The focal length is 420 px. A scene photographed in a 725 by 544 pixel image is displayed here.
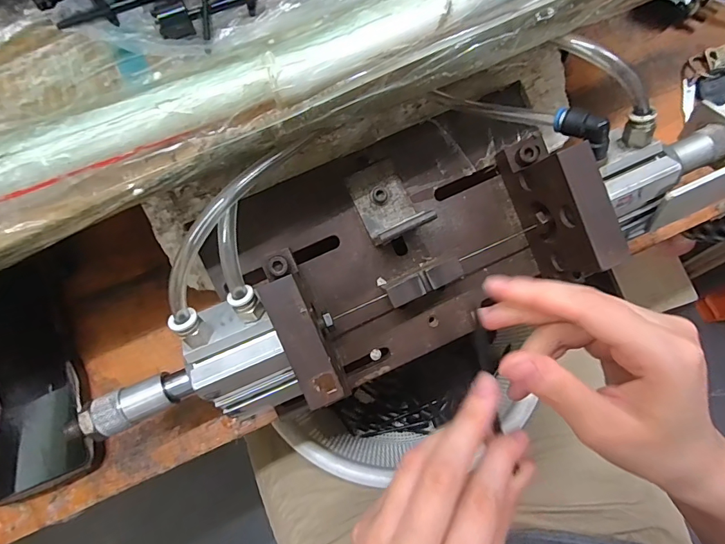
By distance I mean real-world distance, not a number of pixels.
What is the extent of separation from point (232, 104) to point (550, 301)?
0.560 feet

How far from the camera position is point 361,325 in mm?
288

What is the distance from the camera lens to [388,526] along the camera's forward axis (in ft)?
0.583

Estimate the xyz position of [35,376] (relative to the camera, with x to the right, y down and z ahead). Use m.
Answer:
(-0.233, 0.075, 0.304)

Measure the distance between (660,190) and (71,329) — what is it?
41.2 cm

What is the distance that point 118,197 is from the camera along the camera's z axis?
0.202 metres

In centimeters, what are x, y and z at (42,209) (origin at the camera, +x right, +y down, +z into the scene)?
(-14.4, -2.8, 19.6)

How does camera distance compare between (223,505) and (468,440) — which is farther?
(223,505)

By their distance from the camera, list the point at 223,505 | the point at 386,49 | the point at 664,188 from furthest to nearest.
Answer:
the point at 223,505 > the point at 664,188 > the point at 386,49

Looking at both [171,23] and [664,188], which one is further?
[664,188]

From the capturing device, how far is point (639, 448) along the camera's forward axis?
7.11 inches

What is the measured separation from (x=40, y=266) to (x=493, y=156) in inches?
13.28

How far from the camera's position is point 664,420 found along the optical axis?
0.175 meters

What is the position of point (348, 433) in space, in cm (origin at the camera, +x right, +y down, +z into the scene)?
(-1.8, 21.5, 54.8)

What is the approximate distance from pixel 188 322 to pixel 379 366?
0.132 meters

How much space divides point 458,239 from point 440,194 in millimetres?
33

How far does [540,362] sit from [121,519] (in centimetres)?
110.8

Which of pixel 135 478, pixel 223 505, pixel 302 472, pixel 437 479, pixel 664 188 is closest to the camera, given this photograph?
pixel 437 479

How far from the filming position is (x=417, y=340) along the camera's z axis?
29.1 cm

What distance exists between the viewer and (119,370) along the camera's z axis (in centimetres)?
32.0

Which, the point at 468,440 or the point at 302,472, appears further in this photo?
the point at 302,472

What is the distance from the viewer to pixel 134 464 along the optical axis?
0.300 meters

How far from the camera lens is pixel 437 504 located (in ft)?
0.547
